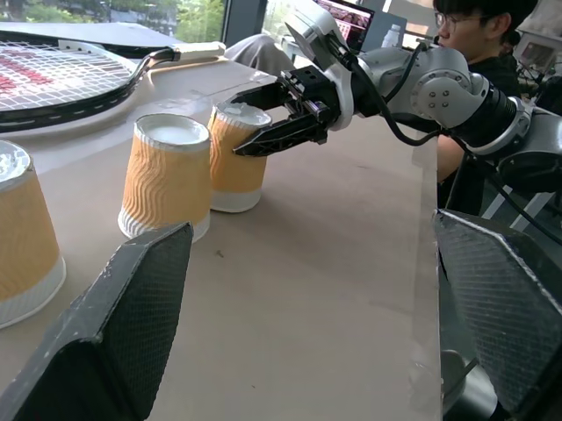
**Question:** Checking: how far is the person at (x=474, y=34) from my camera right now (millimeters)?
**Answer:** Approximately 834 millimeters.

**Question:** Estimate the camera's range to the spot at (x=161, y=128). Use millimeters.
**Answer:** The spot at (x=161, y=128) sits about 250 millimeters away.

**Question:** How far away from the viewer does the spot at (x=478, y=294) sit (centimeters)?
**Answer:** 7.9 centimeters, roughly.

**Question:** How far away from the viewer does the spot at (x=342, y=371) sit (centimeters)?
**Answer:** Its depth is about 22.1 centimeters.

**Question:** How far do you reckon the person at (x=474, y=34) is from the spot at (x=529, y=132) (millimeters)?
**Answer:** Estimated: 648 millimeters.

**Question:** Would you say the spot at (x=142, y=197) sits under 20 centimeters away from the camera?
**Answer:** no

